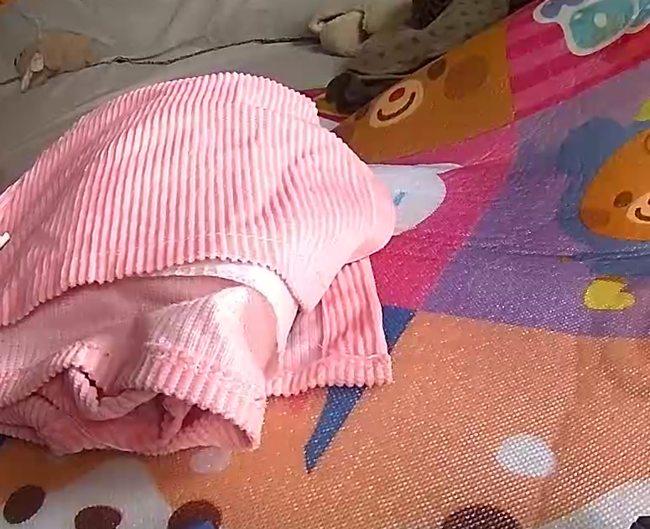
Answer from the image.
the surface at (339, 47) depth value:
98 cm.
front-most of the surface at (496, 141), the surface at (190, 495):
The surface at (190, 495).
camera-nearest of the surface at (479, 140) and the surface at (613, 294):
The surface at (613, 294).
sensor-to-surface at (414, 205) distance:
31 cm.
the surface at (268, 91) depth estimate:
29 cm.
